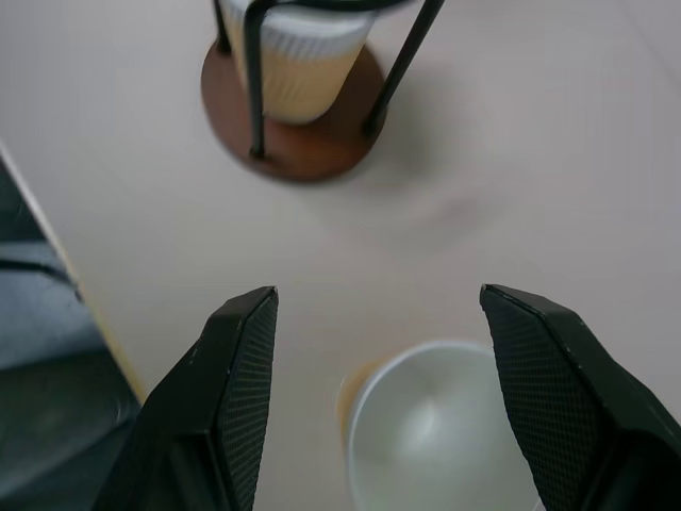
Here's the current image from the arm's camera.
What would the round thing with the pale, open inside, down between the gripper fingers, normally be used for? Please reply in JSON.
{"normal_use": "holding a drink"}
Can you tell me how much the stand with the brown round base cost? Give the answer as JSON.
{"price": null, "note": "The photo doesn't show what it cost, so I can't tell."}
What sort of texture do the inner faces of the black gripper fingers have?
Fine ridges or a small grid
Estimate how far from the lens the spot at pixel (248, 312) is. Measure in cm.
8.1
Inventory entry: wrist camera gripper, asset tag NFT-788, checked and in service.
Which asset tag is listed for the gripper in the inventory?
The gripper's asset tag is NFT-788.
